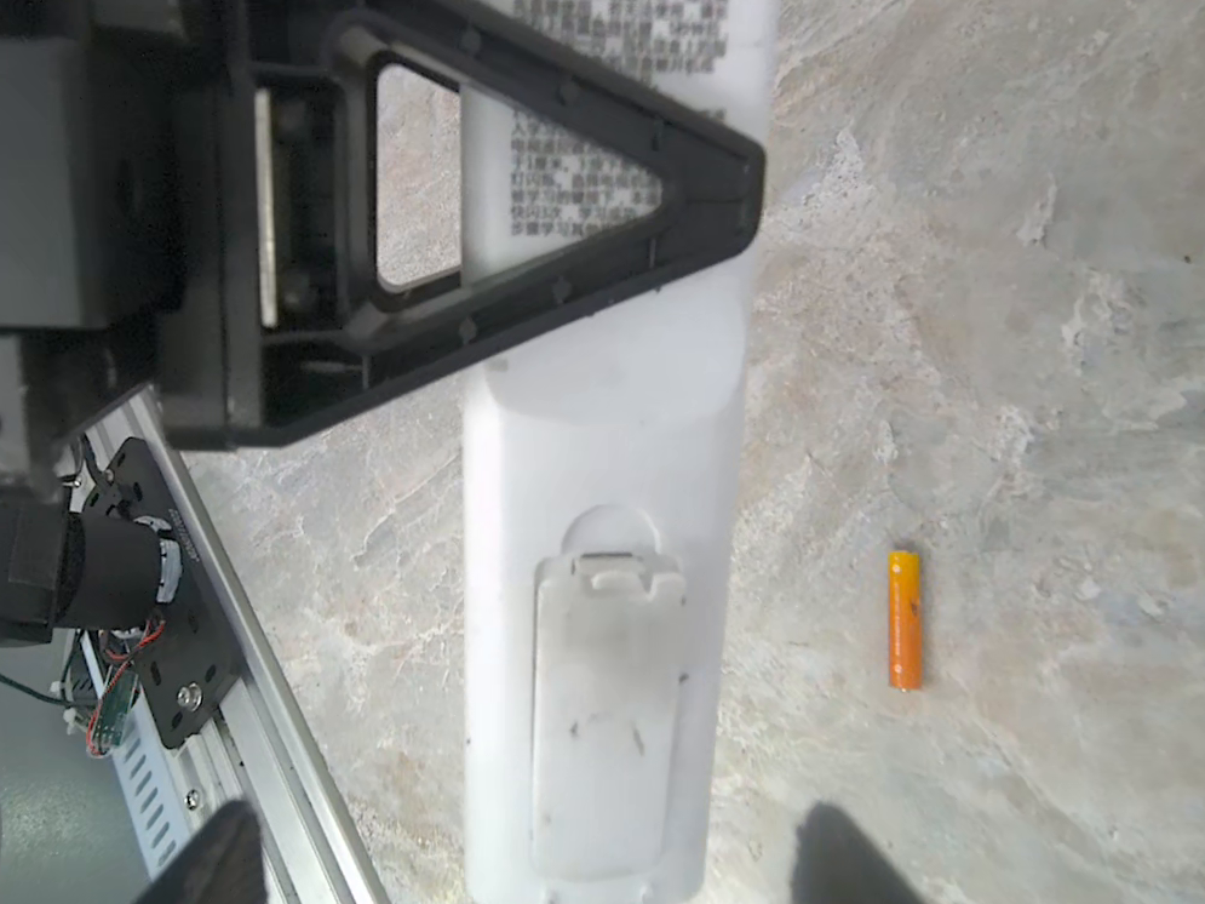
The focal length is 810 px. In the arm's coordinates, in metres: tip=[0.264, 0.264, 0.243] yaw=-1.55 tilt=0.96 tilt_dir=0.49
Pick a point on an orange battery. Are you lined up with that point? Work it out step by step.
Orange battery: at (900, 556)
Where the gripper would land if lowered straight down: (724, 791)
Offset right in the image ≈ 0.017 m
Offset up in the image ≈ 0.059 m
Image right, in the arm's axes = (cos(yaw), sin(yaw)) = (cos(-1.55), sin(-1.55)) = (0.021, -1.000)
Image up, in the arm's axes = (-sin(yaw), cos(yaw)) = (1.000, 0.021)
Move = offset right × image right + offset up × image up = 0.017 × (0.021, -1.000) + 0.059 × (1.000, 0.021) = (0.059, -0.016) m
New position = tip + move = (0.264, 0.264) + (0.059, -0.016) = (0.323, 0.248) m
Distance to move = √(0.059² + (-0.016)²) = 0.061 m
Lined up (within 0.02 m)? 0.061 ≥ 0.02, so no
